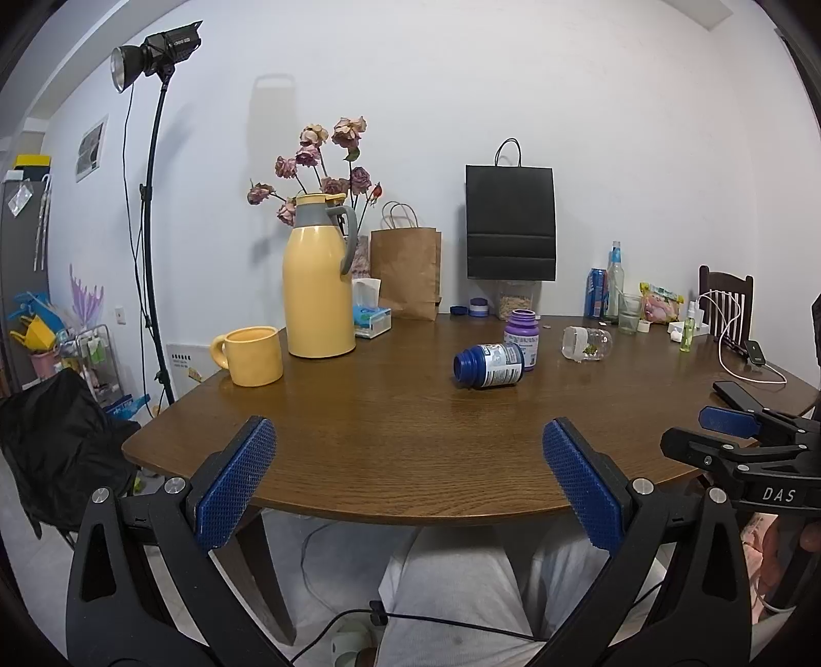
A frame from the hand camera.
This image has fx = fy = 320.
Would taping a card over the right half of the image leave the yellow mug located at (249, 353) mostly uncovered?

yes

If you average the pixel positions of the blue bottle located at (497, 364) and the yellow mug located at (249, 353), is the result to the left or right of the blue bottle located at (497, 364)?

left

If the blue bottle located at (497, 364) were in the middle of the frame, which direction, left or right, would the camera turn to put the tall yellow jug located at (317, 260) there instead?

left

